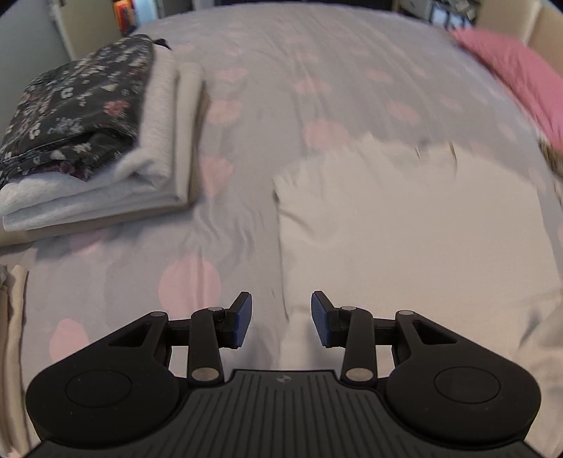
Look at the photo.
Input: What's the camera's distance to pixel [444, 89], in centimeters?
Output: Its depth is about 49.1 cm.
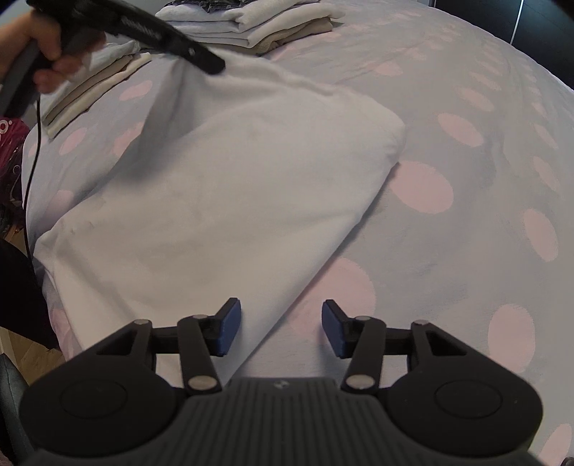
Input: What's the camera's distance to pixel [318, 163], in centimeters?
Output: Its depth is about 19.9 cm.
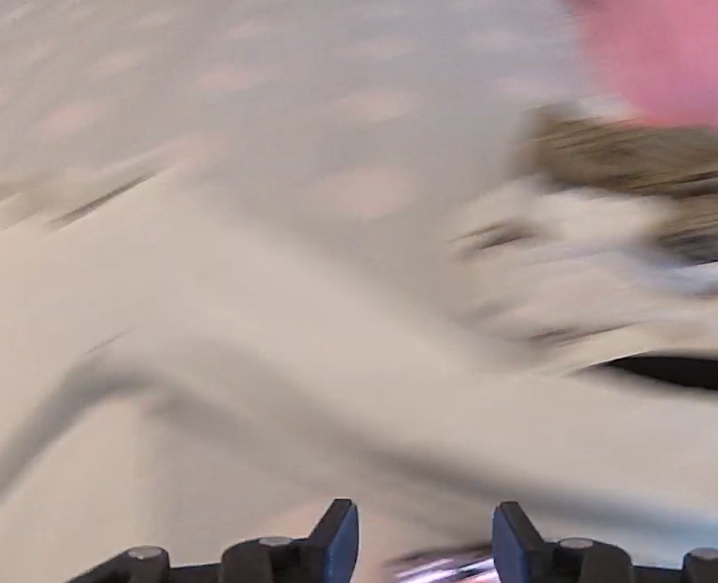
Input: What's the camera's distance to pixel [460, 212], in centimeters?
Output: Its depth is about 42.5 cm.
